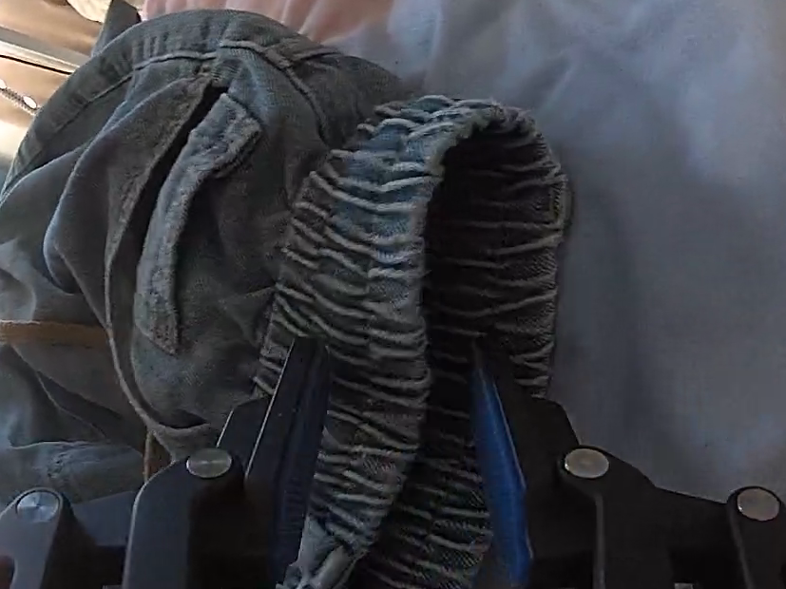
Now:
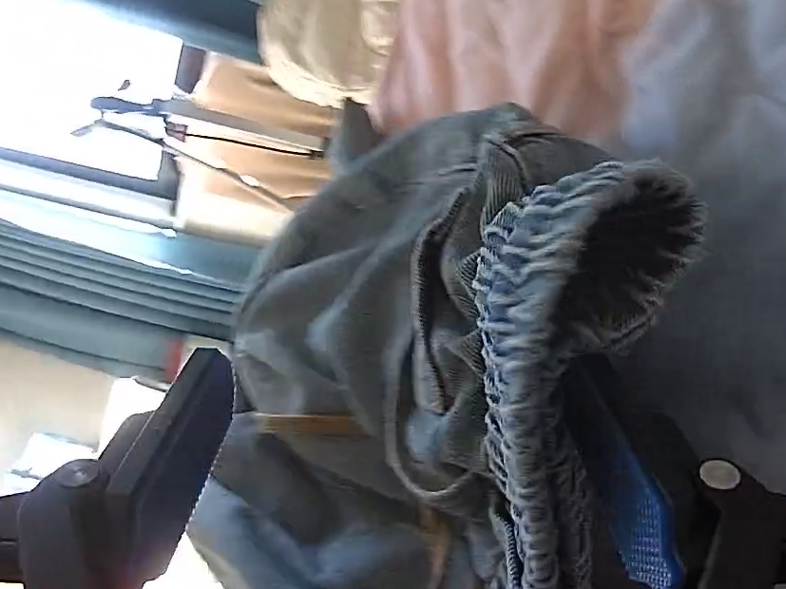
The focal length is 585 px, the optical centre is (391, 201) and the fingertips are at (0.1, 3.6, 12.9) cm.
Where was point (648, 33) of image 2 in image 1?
out of view
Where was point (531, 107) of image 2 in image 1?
[294, 1]
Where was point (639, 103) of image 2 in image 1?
out of view
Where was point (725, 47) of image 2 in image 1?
out of view
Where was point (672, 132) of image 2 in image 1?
[440, 21]
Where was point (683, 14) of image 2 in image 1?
out of view
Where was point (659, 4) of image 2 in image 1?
out of view
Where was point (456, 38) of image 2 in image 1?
out of view
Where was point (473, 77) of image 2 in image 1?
out of view
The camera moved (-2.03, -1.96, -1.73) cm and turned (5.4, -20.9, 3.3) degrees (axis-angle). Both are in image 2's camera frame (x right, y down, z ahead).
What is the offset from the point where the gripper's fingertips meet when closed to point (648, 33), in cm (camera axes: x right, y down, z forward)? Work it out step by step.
In image 1: out of view, so can't triangulate
Depth by eye ~ 20.5 cm
Right of the camera ~ 10.0 cm
Down from the camera ~ -6.5 cm
Offset = (right, down, depth) - fingertips = (10.0, -6.5, 20.5) - (0.1, 3.6, 12.9) = (9.9, -10.1, 7.6) cm
Would the fingertips close on that exact spot? no
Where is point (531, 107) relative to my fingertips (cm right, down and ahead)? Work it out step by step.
In image 1: (294, 1)
Lens distortion: too large to triangulate
Depth by eye ~ 26.4 cm
Right of the camera ~ 6.5 cm
Down from the camera ~ -4.4 cm
Offset = (right, down, depth) - fingertips = (6.5, -4.4, 26.4) - (0.1, 3.6, 12.9) = (6.4, -8.0, 13.5) cm
Would the fingertips close on that exact spot? no
